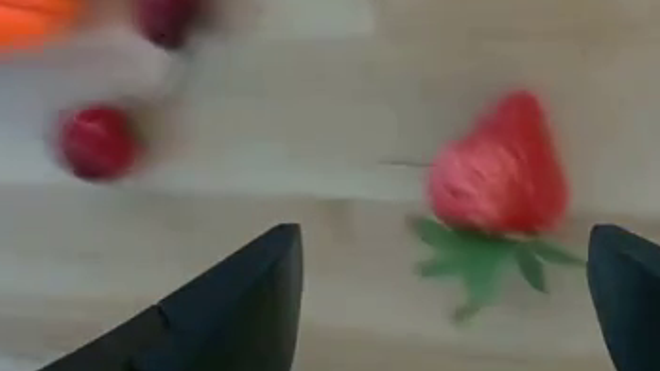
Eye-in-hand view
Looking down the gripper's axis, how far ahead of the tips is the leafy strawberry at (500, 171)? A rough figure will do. 32 millimetres
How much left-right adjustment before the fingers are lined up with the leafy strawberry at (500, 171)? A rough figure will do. 11 millimetres to the right
